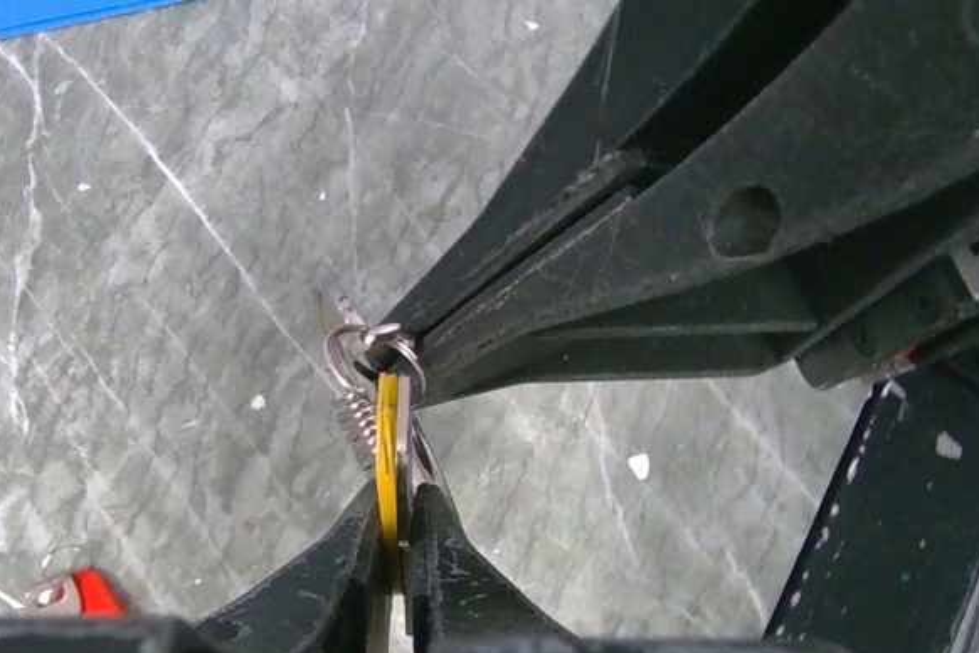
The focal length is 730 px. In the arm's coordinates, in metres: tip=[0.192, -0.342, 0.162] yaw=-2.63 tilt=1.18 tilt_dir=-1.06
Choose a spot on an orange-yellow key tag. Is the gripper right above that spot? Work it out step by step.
Orange-yellow key tag: pixel (389, 441)
Where the gripper would land: (405, 493)
Error right in the image ≈ -0.002 m
Error up in the image ≈ 0.002 m
Image right, in the arm's axes = (cos(yaw), sin(yaw)) = (cos(-2.63), sin(-2.63)) = (-0.872, -0.490)
Image up, in the arm's axes = (-sin(yaw), cos(yaw)) = (0.490, -0.872)
Move = error right * image right + error up * image up = -0.002 * (-0.872, -0.490) + 0.002 * (0.490, -0.872) = (0.003, -0.001) m
Target = tip + move = (0.192, -0.342) + (0.003, -0.001) = (0.195, -0.343) m
Distance to move = sqrt(0.003^2 + (-0.001)^2) = 0.003 m
Lined up (within 0.02 m)? 0.003 < 0.02, so yes
